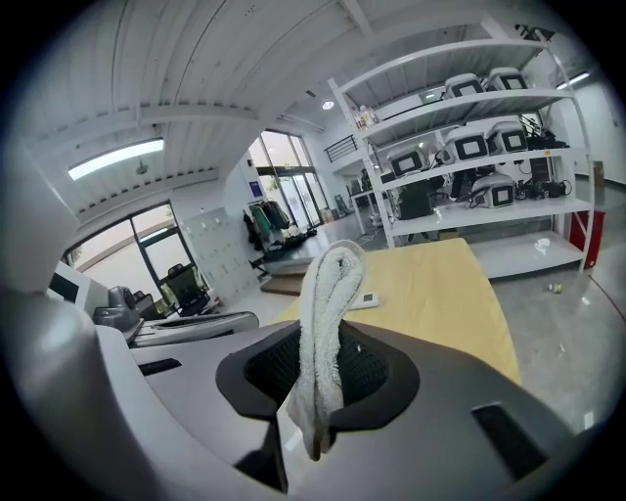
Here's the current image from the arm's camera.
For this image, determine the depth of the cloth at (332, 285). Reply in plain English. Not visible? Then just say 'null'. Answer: From where the picture was taken, the cloth at (332, 285) is about 0.10 metres away.
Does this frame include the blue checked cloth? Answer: No.
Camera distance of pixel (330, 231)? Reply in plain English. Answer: The camera depth at pixel (330, 231) is 4.17 metres.
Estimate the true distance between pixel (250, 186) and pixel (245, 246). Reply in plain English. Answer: The segment joining pixel (250, 186) and pixel (245, 246) has a length of 1.65 metres.
